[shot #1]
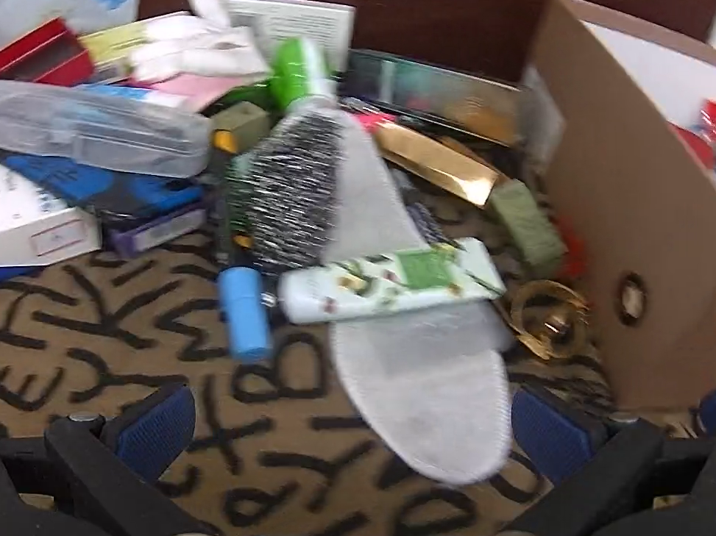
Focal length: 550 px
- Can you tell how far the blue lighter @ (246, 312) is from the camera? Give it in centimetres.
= 23.6
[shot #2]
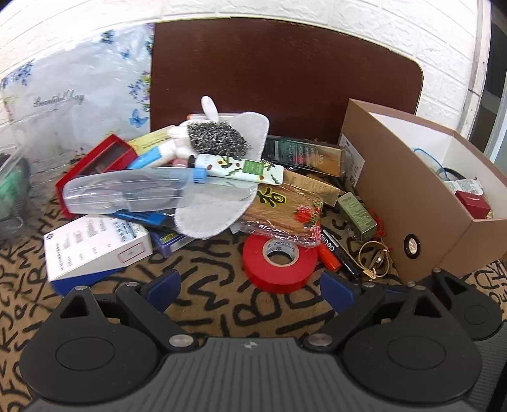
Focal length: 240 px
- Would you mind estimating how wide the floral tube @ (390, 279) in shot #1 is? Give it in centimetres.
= 2.9
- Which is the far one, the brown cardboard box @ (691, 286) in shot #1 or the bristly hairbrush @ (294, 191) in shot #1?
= bristly hairbrush
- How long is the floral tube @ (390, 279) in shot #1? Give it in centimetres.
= 10.6
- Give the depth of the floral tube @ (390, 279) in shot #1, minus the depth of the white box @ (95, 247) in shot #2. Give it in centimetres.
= 5.9
